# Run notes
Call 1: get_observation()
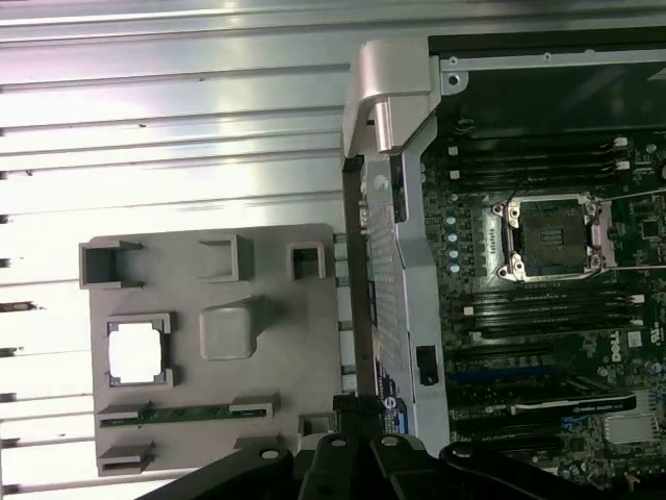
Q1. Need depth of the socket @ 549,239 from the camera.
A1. Roughly 36.0 centimeters.

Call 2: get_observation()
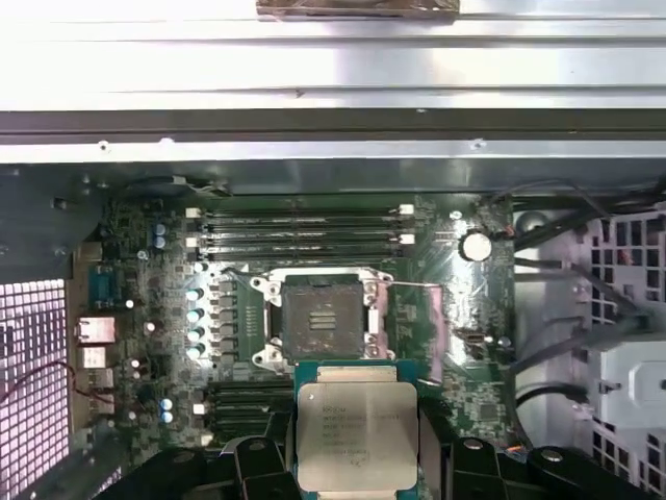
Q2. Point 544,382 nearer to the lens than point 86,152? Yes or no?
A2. No.

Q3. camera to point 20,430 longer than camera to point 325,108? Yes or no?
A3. Yes.

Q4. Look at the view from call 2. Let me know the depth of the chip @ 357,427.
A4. Roughly 14.2 centimeters.

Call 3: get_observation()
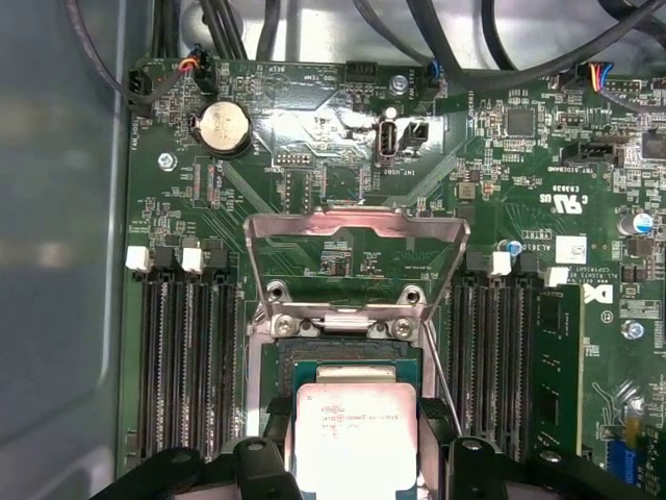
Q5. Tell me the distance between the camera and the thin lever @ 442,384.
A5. Roughly 16.8 centimeters.

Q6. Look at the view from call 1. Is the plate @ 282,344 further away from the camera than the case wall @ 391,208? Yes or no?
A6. Yes.

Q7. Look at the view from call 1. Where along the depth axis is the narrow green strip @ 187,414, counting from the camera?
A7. Roughly 35.0 centimeters.

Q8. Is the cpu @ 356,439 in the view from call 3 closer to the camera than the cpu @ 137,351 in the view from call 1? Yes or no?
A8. Yes.

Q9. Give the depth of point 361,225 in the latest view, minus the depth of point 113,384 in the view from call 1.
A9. -17.6 centimeters.

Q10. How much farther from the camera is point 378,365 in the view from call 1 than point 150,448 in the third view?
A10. 19.0 centimeters.

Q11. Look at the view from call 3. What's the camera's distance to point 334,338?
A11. Roughly 16.4 centimeters.

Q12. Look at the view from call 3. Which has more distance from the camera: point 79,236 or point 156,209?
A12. Point 156,209.

